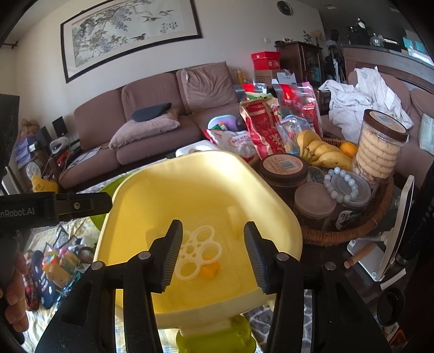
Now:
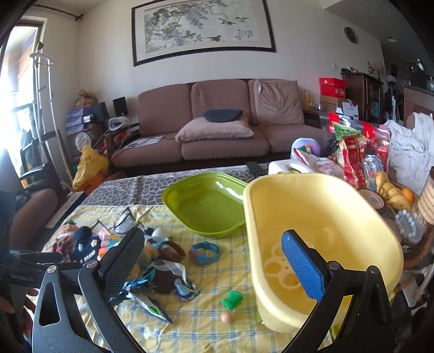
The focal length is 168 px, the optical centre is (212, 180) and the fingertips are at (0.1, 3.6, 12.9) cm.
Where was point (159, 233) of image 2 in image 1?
[84, 241]
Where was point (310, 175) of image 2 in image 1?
[191, 155]
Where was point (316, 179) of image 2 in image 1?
[199, 158]
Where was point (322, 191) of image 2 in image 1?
[210, 169]
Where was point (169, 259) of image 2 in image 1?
[86, 262]
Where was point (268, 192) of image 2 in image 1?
[150, 183]
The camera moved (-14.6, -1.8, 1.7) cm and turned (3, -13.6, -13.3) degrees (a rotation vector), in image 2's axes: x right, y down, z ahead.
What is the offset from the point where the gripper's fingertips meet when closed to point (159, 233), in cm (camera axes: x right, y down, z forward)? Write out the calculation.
Same point in image 1: (84, 241)
Lens distortion: too large to triangulate
Estimated depth ≈ 34.9 cm
Right of the camera ≈ -12.0 cm
Down from the camera ≈ 11.8 cm
Offset = (right, down, depth) - fingertips = (-12.0, 11.8, 34.9) - (0.1, 3.6, 12.9) = (-12.1, 8.2, 22.0) cm
Between the fingers? no
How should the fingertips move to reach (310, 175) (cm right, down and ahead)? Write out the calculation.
Same point in image 1: (191, 155)
Lens distortion: too large to triangulate
Estimated depth ≈ 28.1 cm
Right of the camera ≈ 18.6 cm
Down from the camera ≈ -1.0 cm
Offset = (right, down, depth) - fingertips = (18.6, -1.0, 28.1) - (0.1, 3.6, 12.9) = (18.5, -4.6, 15.2) cm
Between the fingers? no
